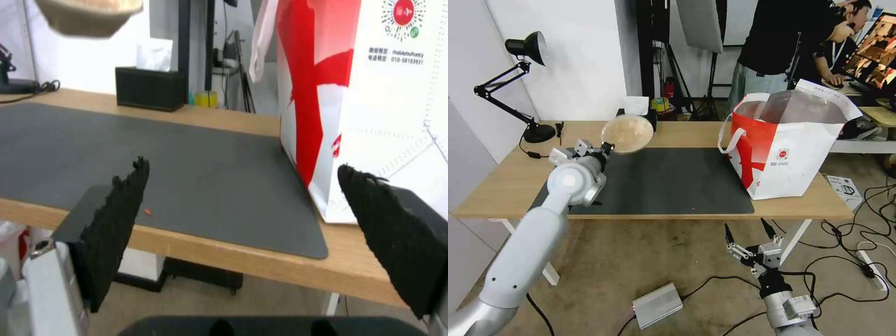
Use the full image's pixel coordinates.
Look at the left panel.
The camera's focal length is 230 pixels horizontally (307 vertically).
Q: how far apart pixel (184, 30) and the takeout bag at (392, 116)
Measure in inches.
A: Close to 35.0 inches.
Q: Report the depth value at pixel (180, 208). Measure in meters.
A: Maybe 0.313 meters.
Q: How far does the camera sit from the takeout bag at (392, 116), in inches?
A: Estimated at 10.3 inches.
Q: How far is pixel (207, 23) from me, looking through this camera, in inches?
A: 53.9 inches from the camera.
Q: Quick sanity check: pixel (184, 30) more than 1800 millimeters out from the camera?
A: No
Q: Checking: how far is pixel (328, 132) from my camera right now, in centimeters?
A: 28.0 centimeters or so.
